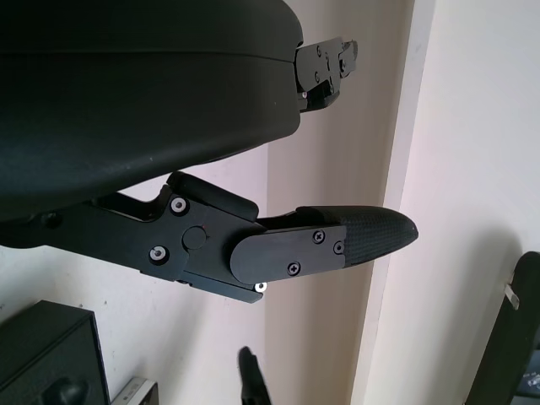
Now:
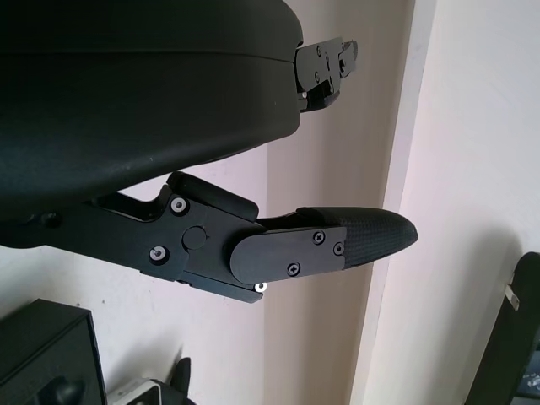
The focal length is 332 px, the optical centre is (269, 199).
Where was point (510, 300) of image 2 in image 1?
[510, 300]
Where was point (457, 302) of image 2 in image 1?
[457, 302]
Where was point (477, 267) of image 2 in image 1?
[477, 267]
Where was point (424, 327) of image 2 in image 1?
[424, 327]
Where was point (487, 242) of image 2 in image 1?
[487, 242]
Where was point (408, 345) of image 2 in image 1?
[408, 345]
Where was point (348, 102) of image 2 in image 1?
[347, 102]
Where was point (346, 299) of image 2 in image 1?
[346, 300]
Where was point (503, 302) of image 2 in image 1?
[503, 301]
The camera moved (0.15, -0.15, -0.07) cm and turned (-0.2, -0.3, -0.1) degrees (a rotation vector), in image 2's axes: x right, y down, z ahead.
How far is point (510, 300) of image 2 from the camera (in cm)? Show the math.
Same point in image 1: (510, 300)
Lens distortion: small
With the camera's turn undone = (510, 300) rotated by (0.2, 0.3, 0.1) degrees = (512, 300)
Parallax in x = 512 - 510 = 2 px, too small to triangulate
Estimated depth ≈ 36.9 cm
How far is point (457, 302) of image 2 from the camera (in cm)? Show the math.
Same point in image 1: (457, 302)
Lens distortion: small
With the camera's turn undone = (457, 302) rotated by (0.2, 0.3, 0.1) degrees = (459, 301)
Parallax in x = 459 - 457 = 2 px, too small to triangulate
Estimated depth ≈ 41.0 cm
